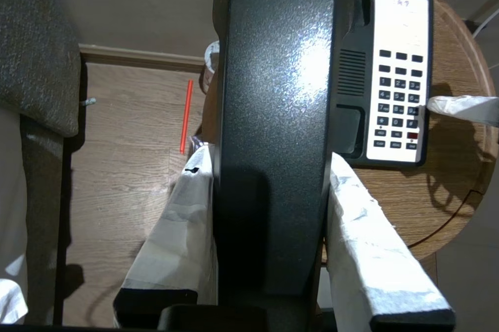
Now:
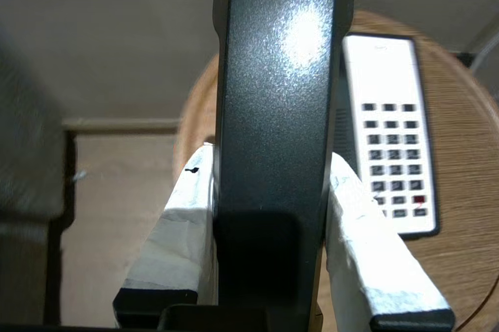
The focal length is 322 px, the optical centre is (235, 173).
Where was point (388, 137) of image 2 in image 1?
[396, 81]
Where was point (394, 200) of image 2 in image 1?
[393, 134]
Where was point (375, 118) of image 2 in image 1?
[389, 63]
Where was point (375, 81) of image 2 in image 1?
[393, 31]
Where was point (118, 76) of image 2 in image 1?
[142, 3]
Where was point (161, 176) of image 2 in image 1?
[168, 110]
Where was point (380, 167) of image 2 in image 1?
[386, 106]
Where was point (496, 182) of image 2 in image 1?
[473, 133]
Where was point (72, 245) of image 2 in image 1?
[81, 167]
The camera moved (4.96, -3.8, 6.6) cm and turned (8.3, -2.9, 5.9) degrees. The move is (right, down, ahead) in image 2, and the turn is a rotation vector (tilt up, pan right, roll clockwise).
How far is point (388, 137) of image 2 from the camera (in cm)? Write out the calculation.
Same point in image 1: (396, 81)
Lens distortion: small
Corrected for the turn = (396, 81) rotated by (-8.3, 2.9, -5.9) degrees = (403, 111)
Disparity in y = 111 - 137 = -26 px
Pixels from centre = 111 - 173 = -62 px
Depth = (focal length * move down - pixels from centre * move ahead) / disparity = (322 * (-3.8) - (-62) * 6.6) / (-26) = (-1223.6 - (-409.2)) / (-26) = -814.4 / (-26) = 31.3 cm
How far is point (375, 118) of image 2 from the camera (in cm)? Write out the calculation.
Same point in image 1: (389, 63)
Lens distortion: small
Corrected for the turn = (389, 63) rotated by (-8.3, 2.9, -5.9) degrees = (393, 95)
Disparity in y = 95 - 118 = -23 px
Pixels from centre = 95 - 173 = -78 px
Depth = (focal length * move down - pixels from centre * move ahead) / disparity = (322 * (-3.8) - (-78) * 6.6) / (-23) = (-1223.6 - (-514.8)) / (-23) = -708.8 / (-23) = 30.8 cm
